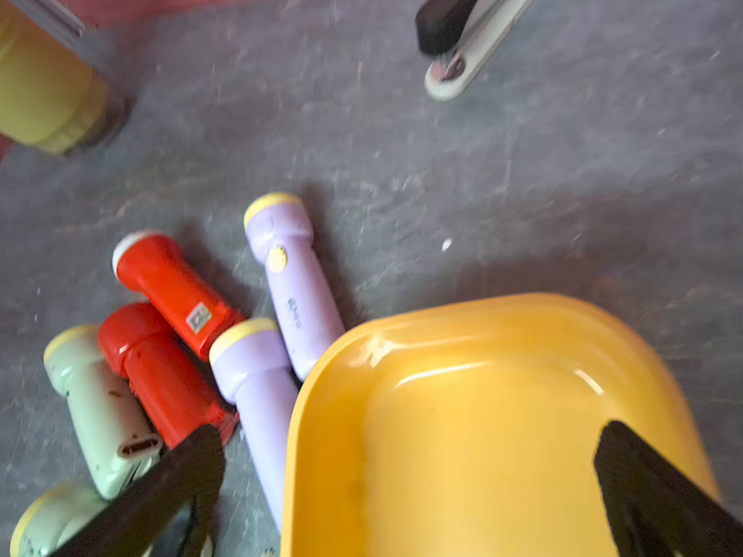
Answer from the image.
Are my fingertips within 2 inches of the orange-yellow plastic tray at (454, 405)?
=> Nope.
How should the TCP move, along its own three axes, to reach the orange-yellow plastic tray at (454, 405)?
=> 1.0 inches right, then 2.9 inches down, then 3.0 inches forward.
